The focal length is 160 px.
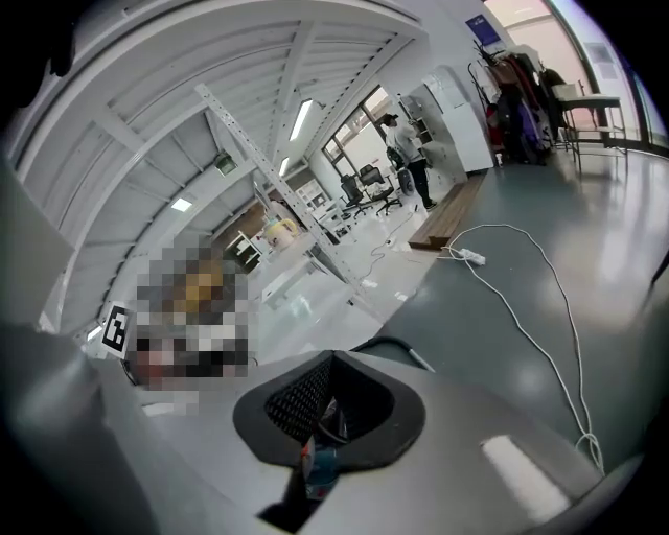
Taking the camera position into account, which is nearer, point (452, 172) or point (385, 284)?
point (385, 284)

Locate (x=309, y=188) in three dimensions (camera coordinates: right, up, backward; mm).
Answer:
(-900, 3203, -5552)

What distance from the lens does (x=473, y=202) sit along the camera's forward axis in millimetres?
1341

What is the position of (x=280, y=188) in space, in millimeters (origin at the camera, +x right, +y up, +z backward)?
(-233, 371, -628)

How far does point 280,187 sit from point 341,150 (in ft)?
18.56

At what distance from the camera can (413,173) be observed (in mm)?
2220

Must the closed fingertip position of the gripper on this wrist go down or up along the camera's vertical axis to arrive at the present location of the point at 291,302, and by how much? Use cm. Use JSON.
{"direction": "down", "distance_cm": 18.5}

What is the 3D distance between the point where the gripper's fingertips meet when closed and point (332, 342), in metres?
1.36

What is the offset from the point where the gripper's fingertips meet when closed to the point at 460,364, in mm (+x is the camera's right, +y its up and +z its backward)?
(593, -370, -445)

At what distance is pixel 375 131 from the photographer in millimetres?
3348

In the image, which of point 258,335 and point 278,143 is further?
point 278,143

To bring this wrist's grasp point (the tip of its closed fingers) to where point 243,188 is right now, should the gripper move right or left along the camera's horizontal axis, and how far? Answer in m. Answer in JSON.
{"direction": "left", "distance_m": 0.519}

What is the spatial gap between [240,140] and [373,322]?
1.45 meters

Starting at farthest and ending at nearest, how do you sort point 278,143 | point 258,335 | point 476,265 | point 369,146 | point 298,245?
point 369,146 → point 278,143 → point 258,335 → point 476,265 → point 298,245

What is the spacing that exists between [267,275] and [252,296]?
0.12m

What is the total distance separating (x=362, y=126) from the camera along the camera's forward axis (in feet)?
11.48

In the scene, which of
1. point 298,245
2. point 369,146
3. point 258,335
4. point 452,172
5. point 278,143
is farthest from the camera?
point 369,146

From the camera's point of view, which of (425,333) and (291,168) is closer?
(425,333)

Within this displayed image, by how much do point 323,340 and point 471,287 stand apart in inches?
49.63

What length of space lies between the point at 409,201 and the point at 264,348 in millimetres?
3859

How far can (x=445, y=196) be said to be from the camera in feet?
7.18

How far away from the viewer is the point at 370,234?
123.16 inches

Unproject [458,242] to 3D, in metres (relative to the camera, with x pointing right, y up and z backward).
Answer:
(1.022, 0.245, -1.087)

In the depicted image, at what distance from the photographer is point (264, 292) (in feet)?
5.08

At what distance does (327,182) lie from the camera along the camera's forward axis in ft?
19.40

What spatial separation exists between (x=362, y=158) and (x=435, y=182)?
2.77 m

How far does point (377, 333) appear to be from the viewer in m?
0.98
